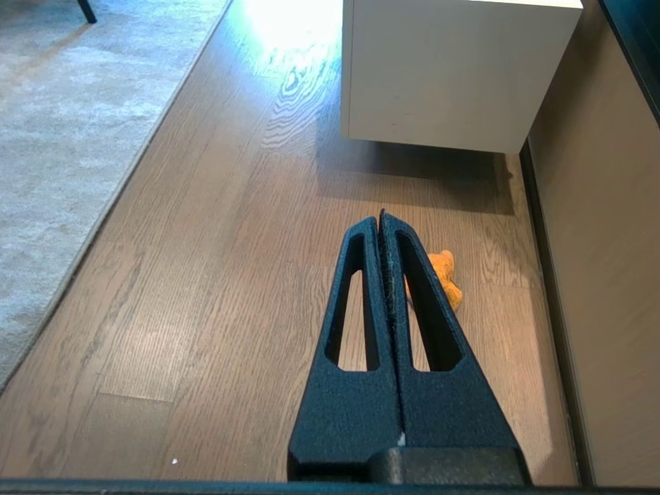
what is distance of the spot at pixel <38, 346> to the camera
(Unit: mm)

Roughly 776 mm

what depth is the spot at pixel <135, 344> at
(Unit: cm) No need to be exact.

Roughly 78 cm

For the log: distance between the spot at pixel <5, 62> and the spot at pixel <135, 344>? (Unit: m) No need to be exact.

Roughly 1.04 m

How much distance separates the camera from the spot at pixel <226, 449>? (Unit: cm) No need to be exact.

Roughly 68 cm

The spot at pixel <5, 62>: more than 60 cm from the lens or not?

Yes

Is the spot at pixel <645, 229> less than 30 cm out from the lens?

No

